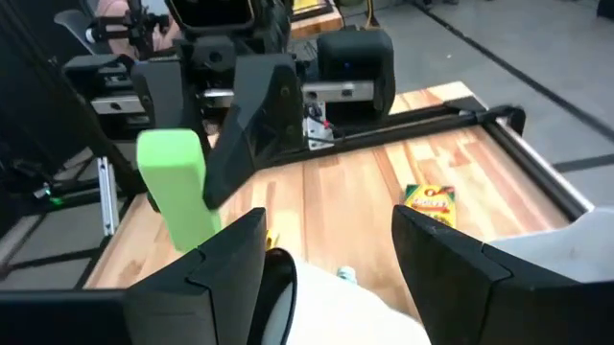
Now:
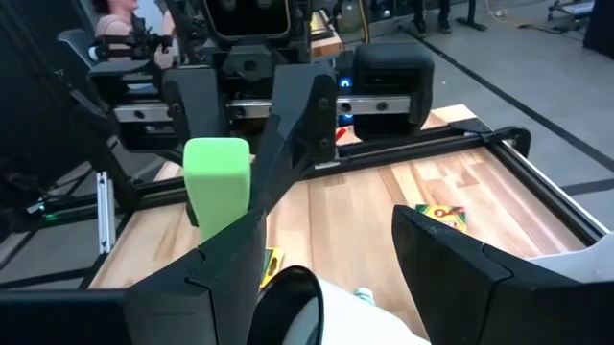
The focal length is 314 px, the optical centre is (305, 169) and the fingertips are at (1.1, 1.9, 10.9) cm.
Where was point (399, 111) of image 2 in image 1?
[364, 98]
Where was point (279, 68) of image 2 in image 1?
[239, 60]
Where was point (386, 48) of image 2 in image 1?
[347, 36]
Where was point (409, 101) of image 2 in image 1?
[372, 88]
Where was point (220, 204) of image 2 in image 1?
[174, 193]
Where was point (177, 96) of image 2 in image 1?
[145, 88]
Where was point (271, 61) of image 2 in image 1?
[234, 52]
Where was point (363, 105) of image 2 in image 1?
[328, 93]
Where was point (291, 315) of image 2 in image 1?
[275, 297]
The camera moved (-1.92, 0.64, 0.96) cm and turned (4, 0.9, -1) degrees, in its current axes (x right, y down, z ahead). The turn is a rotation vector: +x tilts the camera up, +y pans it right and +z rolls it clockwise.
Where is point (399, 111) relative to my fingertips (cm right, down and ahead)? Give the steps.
Match in image 1: (364, 98)
Lens distortion: small
With the camera's turn undone = (364, 98) rotated by (-4, -0.9, 1) degrees = (359, 122)
Parallax in x = 359 - 399 = -40 px
Pixels from centre = 359 - 305 = 54 px
Depth = (focal length · move right - pixels from centre · move ahead) / parallax = (314 · (-1.92) - 54 · 0.96) / (-40) = (-602.88 - 51.84) / (-40) = -654.72 / (-40) = 16.4 cm
Right of the camera = (x - centre x) · depth / focal length = (399 - 305) · 16.4 / 314 = 4.9 cm
Down from the camera = (y - centre y) · depth / focal length = (111 - 169) · 16.4 / 314 = -3.0 cm
Offset = (right, down, depth) - fingertips = (4.9, -3.0, 16.4) - (1.1, 1.9, 10.9) = (3.8, -4.9, 5.5) cm
Is that point where the fingertips would close? no
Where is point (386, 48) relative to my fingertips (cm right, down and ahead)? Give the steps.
Match in image 1: (347, 36)
Lens distortion: small
With the camera's turn undone = (347, 36) rotated by (-4, -0.9, 1) degrees = (343, 62)
Parallax in x = 343 - 386 = -43 px
Pixels from centre = 343 - 305 = 38 px
Depth = (focal length · move right - pixels from centre · move ahead) / parallax = (314 · (-1.92) - 38 · 0.96) / (-43) = (-602.88 - 36.48) / (-43) = -639.36 / (-43) = 14.9 cm
Right of the camera = (x - centre x) · depth / focal length = (386 - 305) · 14.9 / 314 = 3.8 cm
Down from the camera = (y - centre y) · depth / focal length = (48 - 169) · 14.9 / 314 = -5.7 cm
Offset = (right, down, depth) - fingertips = (3.8, -5.7, 14.9) - (1.1, 1.9, 10.9) = (2.7, -7.6, 4.0) cm
Is that point where the fingertips would close? no
